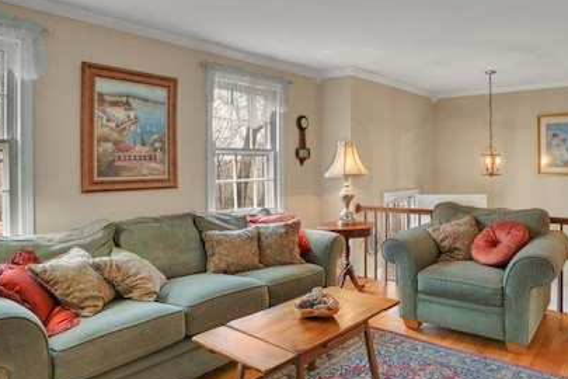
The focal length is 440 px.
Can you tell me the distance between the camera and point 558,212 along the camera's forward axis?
5.25 meters

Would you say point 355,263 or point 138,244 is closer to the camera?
point 138,244

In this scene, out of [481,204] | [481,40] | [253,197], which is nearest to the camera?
[481,40]

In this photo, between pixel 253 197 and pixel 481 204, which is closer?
pixel 253 197

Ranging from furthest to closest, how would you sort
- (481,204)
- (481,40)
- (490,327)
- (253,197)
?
1. (481,204)
2. (253,197)
3. (481,40)
4. (490,327)

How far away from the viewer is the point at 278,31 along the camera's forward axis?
3468 millimetres

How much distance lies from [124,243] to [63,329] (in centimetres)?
91

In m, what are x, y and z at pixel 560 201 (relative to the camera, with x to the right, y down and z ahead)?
(3.54, 0.16, 5.20)

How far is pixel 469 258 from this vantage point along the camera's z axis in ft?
10.8

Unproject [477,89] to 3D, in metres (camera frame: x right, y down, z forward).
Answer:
(2.69, -1.39, 5.71)

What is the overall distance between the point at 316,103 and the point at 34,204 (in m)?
2.91

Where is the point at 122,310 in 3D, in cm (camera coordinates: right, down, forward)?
(-83, 63, 245)

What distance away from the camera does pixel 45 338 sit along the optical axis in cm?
206

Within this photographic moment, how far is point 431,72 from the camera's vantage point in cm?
478

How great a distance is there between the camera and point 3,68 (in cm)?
294

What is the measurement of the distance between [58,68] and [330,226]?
8.25 ft

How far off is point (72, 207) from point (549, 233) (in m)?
3.47

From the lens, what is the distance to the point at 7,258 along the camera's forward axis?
263 centimetres

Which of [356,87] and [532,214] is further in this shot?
[356,87]

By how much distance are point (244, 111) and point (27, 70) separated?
70.6 inches

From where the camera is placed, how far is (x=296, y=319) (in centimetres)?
229

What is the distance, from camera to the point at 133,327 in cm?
230

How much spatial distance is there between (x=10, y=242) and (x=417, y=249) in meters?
2.61
